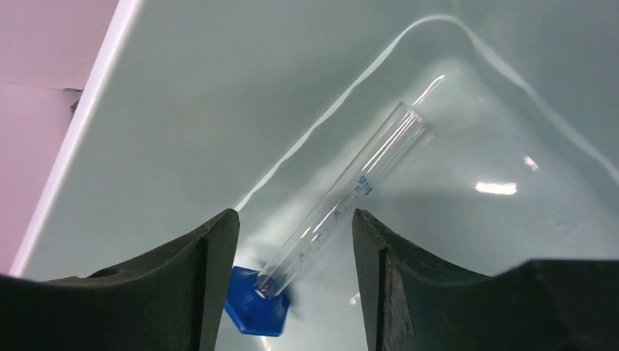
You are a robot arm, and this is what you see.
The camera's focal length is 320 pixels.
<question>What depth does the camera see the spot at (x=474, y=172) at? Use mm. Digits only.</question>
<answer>160</answer>
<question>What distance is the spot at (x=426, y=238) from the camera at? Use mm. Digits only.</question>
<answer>177</answer>
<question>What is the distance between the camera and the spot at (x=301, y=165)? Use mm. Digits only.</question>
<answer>200</answer>
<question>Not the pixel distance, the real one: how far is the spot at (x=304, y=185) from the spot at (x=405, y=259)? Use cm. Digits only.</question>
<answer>13.7</answer>
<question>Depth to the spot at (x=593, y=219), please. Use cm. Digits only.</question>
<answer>13.3</answer>
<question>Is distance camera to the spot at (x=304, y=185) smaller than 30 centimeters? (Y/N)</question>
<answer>Y</answer>
